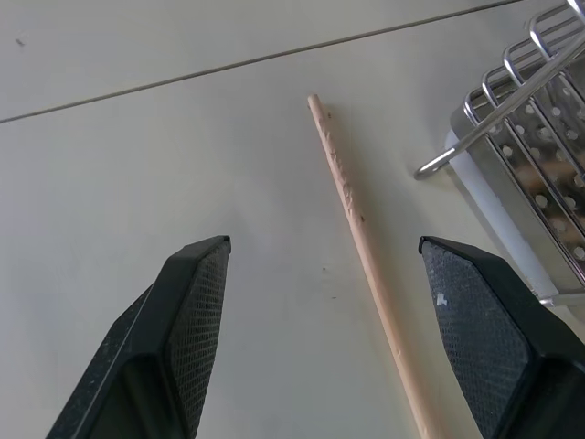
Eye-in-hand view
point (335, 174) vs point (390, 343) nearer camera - point (390, 343)
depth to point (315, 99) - 182 millimetres
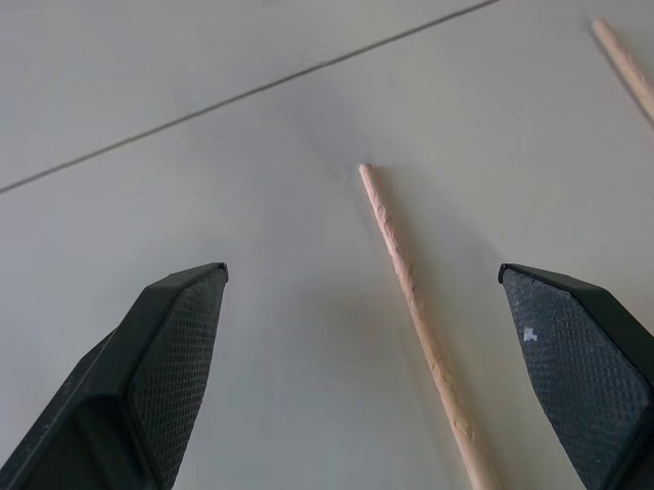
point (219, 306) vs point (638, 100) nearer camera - point (219, 306)
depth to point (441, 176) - 135 millimetres
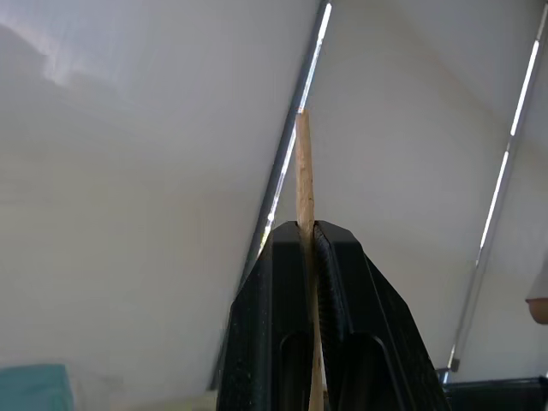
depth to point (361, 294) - 66 millimetres
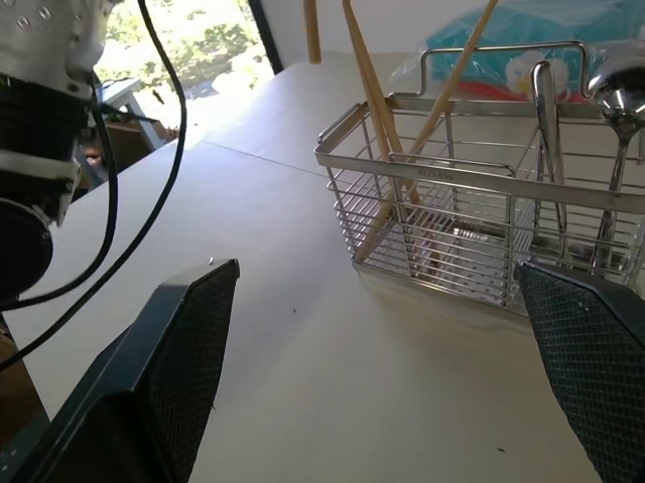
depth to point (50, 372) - 398 millimetres
